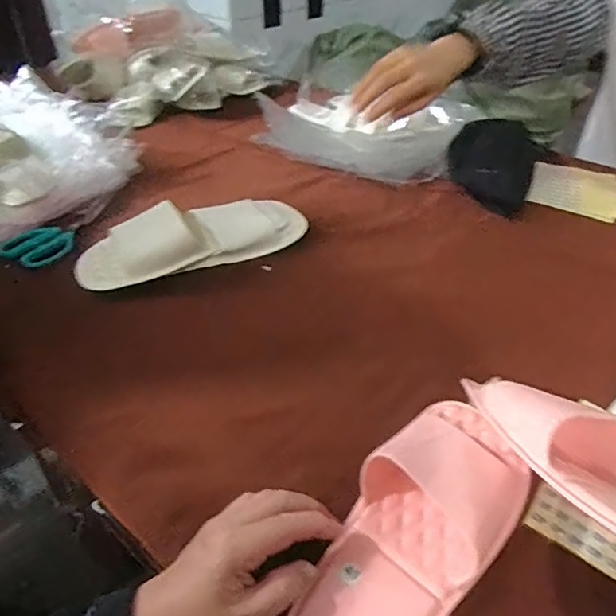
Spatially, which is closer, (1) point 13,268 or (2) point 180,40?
(1) point 13,268

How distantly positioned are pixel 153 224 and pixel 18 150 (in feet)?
1.181

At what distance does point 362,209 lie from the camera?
0.794 meters

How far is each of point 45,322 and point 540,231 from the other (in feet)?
2.263

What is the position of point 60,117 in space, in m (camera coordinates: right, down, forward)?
(-0.436, -0.336, 0.886)

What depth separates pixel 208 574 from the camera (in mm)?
314

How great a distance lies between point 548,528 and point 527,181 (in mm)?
597

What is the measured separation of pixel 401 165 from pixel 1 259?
2.084 feet

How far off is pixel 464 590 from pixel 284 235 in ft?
1.578

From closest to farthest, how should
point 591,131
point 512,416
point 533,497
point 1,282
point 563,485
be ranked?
1. point 563,485
2. point 512,416
3. point 533,497
4. point 1,282
5. point 591,131

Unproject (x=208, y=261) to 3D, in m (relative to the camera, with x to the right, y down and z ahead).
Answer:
(-0.129, -0.061, 0.654)

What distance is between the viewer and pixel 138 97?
41.72 inches

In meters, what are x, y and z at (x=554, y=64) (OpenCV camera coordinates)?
(0.419, -0.414, 0.853)

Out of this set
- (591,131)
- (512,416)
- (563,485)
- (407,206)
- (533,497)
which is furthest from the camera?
(591,131)

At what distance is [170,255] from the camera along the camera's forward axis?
0.633m

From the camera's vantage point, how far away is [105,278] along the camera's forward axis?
1.996 feet

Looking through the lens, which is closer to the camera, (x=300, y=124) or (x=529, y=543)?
(x=529, y=543)

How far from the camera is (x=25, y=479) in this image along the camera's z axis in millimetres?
1206

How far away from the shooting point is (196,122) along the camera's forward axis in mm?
1113

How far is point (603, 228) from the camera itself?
749mm

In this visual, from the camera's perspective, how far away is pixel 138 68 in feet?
3.543

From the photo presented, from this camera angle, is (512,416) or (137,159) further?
(137,159)

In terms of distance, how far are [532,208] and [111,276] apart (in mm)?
625
